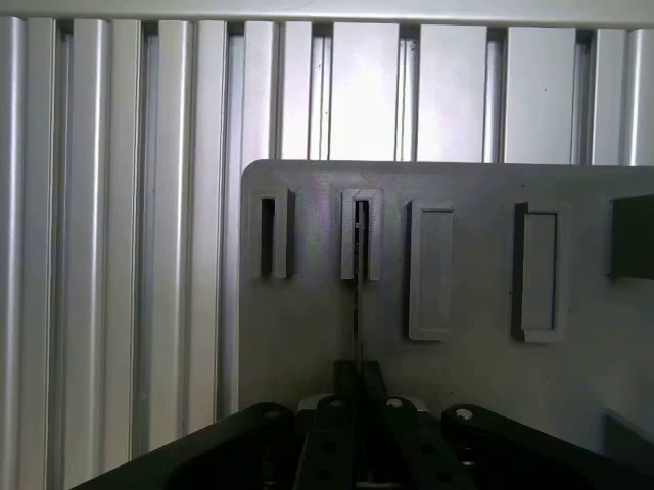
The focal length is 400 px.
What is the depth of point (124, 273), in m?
0.19
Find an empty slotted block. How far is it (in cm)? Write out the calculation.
Pixel: (272, 236)
Opposite edges: (270, 273), (272, 190)
Size in pixels = √((272 − 270)² + (273 − 190)²) = 83 px
Physical size ≈ 3.3 cm
Distance from the camera = focal length × physical size / size in pixels = 400 × 3.3 / 83 = 15.9 cm
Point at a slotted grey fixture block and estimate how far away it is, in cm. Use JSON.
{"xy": [361, 236], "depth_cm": 15.4}
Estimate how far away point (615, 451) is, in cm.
16.4
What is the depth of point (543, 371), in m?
0.17
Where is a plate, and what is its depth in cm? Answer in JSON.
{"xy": [307, 347], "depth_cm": 17.6}
